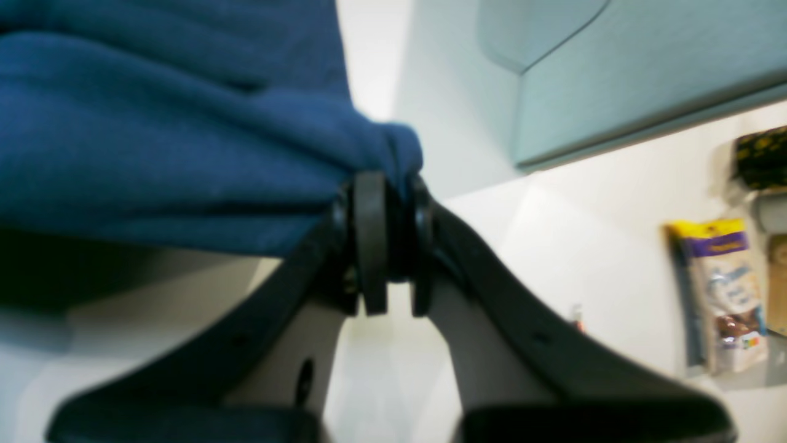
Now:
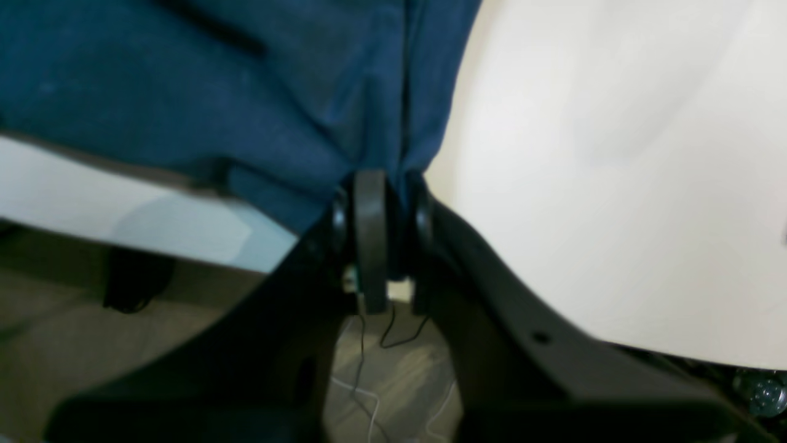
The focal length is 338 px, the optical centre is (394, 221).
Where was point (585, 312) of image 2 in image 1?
out of view
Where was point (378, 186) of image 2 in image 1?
on the gripper
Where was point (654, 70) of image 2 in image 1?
[384, 409]
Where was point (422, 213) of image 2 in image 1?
on the gripper
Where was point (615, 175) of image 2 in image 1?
out of view
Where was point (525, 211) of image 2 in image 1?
out of view
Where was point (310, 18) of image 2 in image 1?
out of view
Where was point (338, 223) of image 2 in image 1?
on the gripper
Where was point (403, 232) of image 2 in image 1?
on the gripper
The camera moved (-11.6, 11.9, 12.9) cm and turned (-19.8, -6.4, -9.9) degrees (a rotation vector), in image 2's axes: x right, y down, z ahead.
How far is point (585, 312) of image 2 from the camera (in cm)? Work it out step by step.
In image 1: out of view, so can't triangulate
Depth ≈ 19.4 cm
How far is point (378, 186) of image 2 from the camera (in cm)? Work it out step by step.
In image 1: it moves with the camera, so can't triangulate
Depth ≈ 9.3 cm
